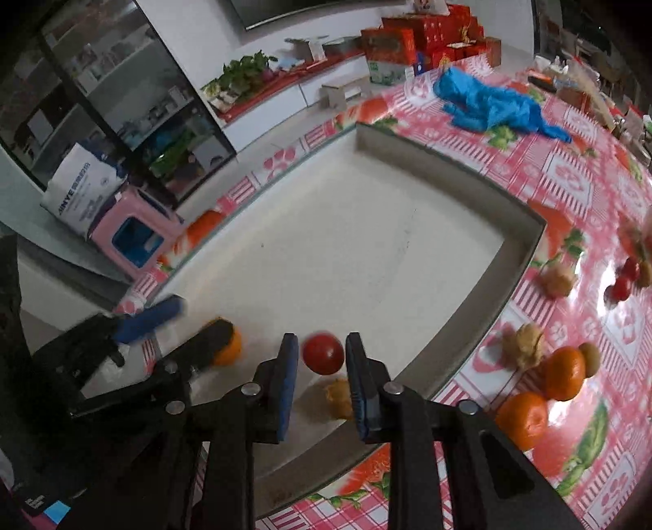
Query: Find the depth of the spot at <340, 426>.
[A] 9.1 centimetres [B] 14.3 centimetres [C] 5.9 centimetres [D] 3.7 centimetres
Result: [B] 14.3 centimetres
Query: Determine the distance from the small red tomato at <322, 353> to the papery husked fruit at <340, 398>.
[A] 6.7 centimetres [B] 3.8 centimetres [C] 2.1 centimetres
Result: [B] 3.8 centimetres
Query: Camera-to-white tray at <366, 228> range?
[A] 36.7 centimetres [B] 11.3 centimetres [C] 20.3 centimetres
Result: [C] 20.3 centimetres
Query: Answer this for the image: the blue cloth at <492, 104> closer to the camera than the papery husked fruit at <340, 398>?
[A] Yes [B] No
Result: [B] No
